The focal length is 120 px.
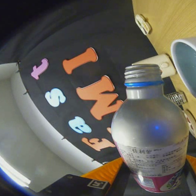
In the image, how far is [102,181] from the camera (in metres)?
0.075

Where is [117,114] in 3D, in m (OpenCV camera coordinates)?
(0.016, 0.015, 0.096)

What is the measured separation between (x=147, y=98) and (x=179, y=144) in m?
0.048

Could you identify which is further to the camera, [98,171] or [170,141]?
[98,171]

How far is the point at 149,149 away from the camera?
72 mm

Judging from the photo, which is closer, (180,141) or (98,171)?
(180,141)

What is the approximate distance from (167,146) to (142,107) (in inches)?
1.46

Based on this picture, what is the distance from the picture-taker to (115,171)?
98 mm

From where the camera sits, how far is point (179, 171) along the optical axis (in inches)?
3.14

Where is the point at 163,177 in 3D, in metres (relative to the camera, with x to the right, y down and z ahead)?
(0.052, 0.084, 0.078)

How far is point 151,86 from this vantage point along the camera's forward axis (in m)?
0.082

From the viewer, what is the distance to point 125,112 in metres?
0.089

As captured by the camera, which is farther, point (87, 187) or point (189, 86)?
point (189, 86)

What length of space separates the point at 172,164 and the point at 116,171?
0.053m

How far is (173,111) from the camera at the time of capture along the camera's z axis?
76 millimetres

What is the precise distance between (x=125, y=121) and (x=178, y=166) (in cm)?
7.1

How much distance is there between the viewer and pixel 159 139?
0.228ft
